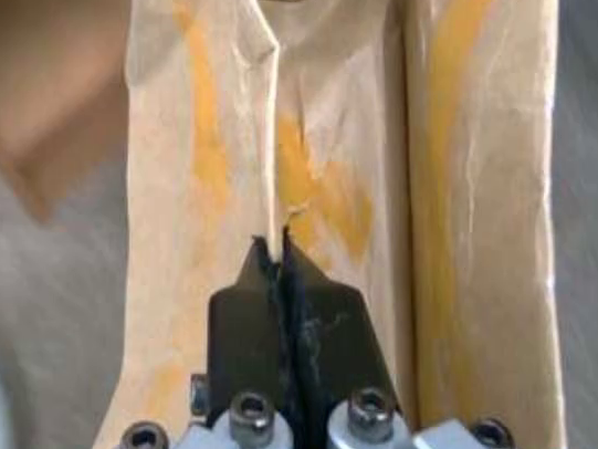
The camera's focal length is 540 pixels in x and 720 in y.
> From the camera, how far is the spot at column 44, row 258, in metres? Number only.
0.485
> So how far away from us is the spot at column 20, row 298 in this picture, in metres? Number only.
0.469
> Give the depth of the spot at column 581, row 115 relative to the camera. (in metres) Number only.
0.480
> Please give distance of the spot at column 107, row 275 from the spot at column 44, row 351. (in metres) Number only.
0.075
